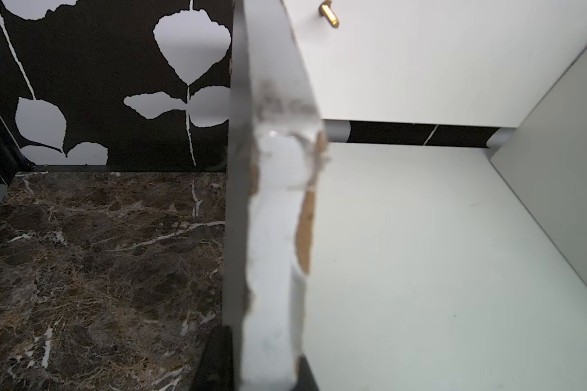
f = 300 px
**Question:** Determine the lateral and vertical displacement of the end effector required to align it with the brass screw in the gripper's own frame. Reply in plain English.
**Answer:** The gripper is lined up with the brass screw once it moves 3 centimeters to the right and 9 centimeters up.

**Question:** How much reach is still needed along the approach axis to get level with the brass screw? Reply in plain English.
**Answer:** Along where the gripper points, the separation between its tips and the brass screw is 9 centimeters.

